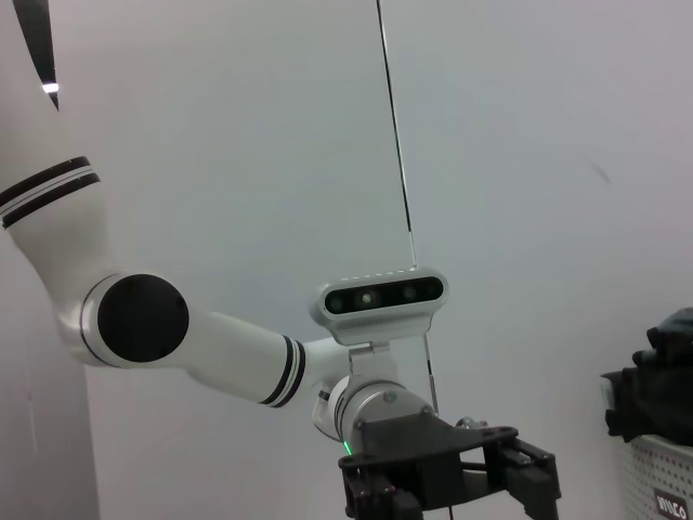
Operator: Camera distance of the towel at (x=663, y=374)?
(1) 28.7 centimetres
(2) 14.9 centimetres
(3) 105.7 centimetres
(4) 55.1 centimetres
Robot: 4
Operator: So how far away from us is the spot at (x=614, y=164) in this picture?
(1) 43.4 centimetres
(2) 76.1 centimetres
Robot: 2
Operator: From the camera, how far is the spot at (x=408, y=135)?
(1) 77.6 centimetres
(2) 121.0 centimetres
(3) 49.7 centimetres
Robot: 1
Operator: In terms of distance from the camera, does the spot at (x=668, y=437) exceed the spot at (x=386, y=70)?
(1) No
(2) Yes
Robot: 1
Operator: With the spot at (x=75, y=267) as zero, what's the depth of the spot at (x=488, y=218)?
(1) 32.7 centimetres
(2) 15.7 centimetres
(3) 67.8 centimetres
Robot: 1
